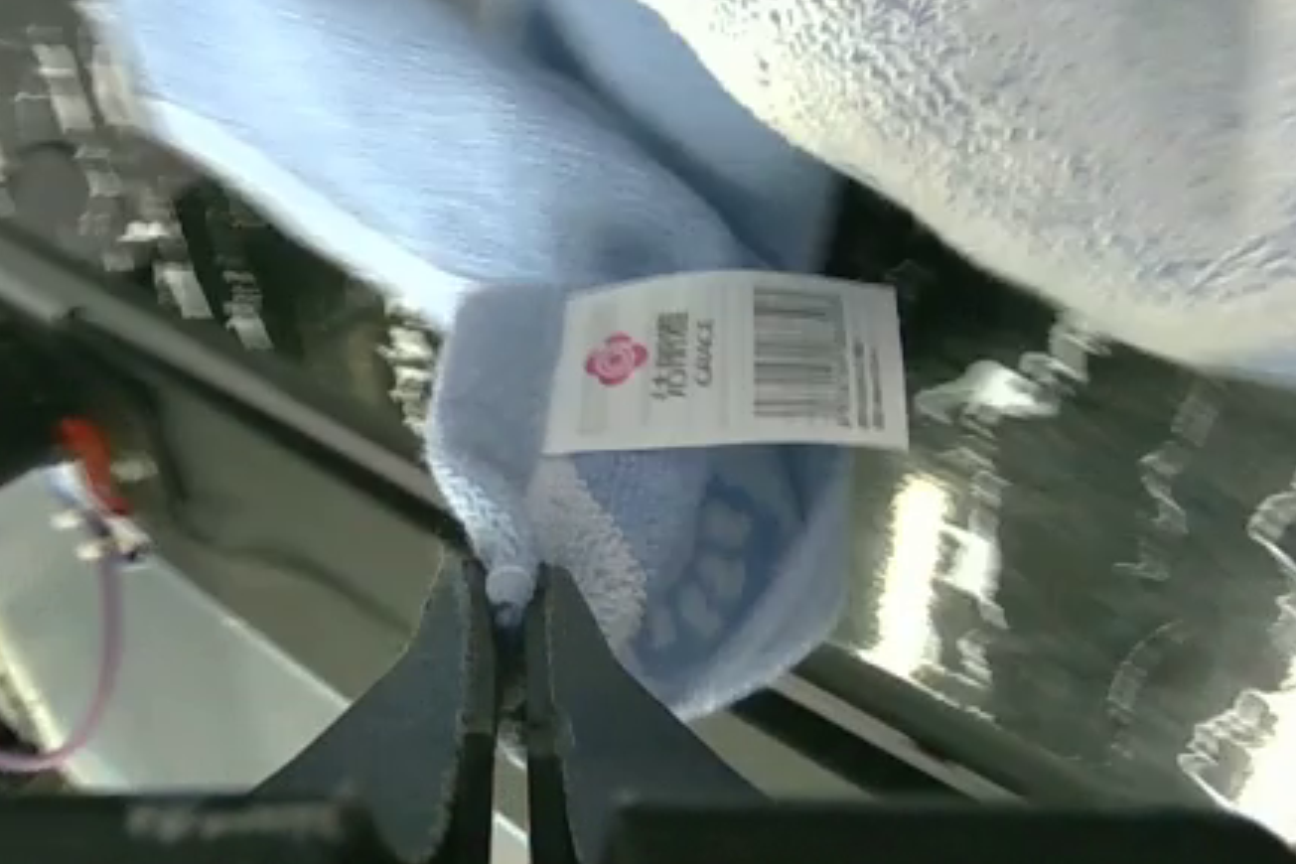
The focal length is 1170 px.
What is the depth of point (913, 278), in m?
0.203
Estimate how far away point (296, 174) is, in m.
0.232
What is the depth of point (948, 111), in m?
0.124
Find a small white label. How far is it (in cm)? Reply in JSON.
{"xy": [731, 364], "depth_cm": 16.8}
